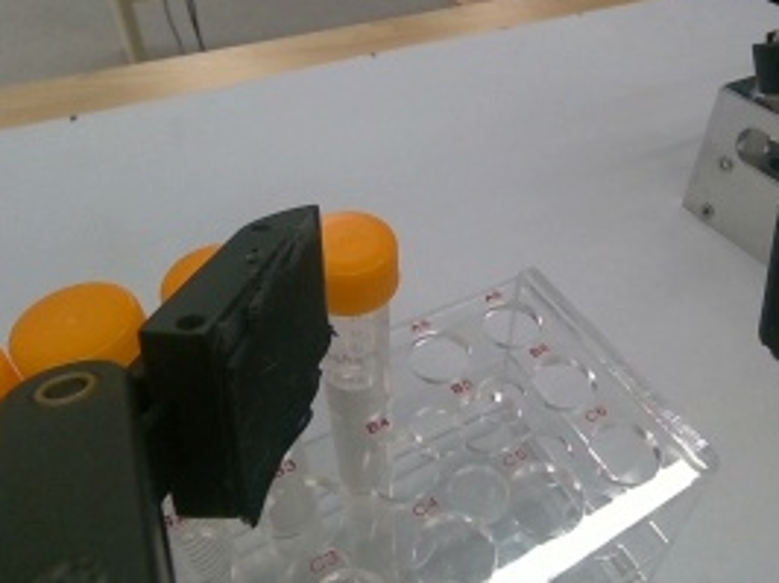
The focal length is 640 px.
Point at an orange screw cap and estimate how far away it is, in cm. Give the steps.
Location: (358, 235)
Edge pixels: (360, 212), (360, 314)
Size in the image = 314 - 212 = 102 px
Real size ~ 2.2 cm
Distance = focal length * real size / size in the image = 640 * 2.2 / 102 = 13.8 cm
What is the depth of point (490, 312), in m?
0.19
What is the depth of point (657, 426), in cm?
15.9
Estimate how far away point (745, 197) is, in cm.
31.5
